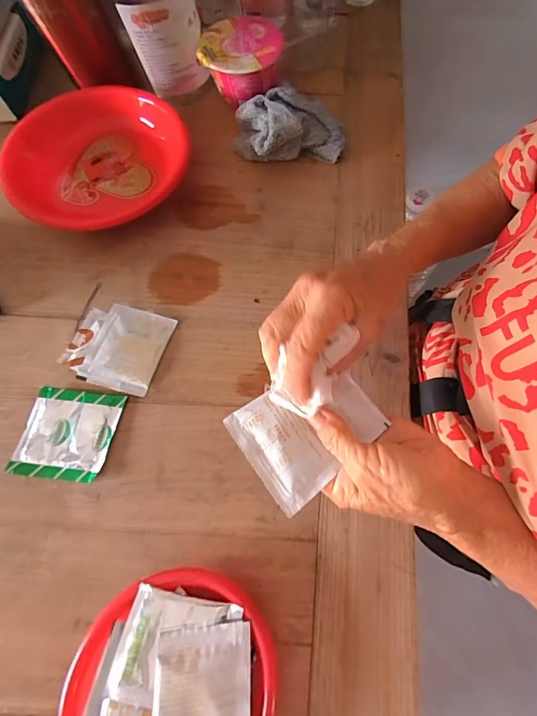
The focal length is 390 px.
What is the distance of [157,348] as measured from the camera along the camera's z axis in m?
0.407

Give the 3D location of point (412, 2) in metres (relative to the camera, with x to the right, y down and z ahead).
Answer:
(0.249, -0.623, 0.548)

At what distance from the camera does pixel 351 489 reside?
276mm

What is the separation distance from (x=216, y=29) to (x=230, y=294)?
0.324 metres

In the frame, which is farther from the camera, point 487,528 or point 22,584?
point 22,584

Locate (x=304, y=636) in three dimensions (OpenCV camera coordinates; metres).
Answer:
(0.035, 0.209, 0.352)

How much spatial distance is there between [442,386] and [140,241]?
0.351 metres

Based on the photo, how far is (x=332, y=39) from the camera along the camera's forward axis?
47.3cm

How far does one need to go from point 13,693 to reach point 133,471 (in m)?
0.159

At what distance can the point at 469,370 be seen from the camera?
11.64 inches

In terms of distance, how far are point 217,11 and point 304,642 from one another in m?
0.715

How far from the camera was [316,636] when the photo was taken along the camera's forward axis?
35.3 centimetres

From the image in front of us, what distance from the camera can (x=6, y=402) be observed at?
422 millimetres

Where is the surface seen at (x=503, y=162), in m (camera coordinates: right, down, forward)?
(0.204, -0.171, 0.286)

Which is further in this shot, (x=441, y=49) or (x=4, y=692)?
(x=441, y=49)

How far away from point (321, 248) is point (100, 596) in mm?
360

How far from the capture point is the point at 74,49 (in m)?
0.422

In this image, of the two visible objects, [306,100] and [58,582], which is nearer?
[58,582]

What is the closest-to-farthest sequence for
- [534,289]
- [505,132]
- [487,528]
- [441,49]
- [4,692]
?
[534,289], [487,528], [4,692], [441,49], [505,132]

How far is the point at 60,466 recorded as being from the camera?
1.312 ft

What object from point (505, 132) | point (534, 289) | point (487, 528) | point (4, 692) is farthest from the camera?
point (505, 132)

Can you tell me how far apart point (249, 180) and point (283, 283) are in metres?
0.141

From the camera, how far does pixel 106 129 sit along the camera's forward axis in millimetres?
458
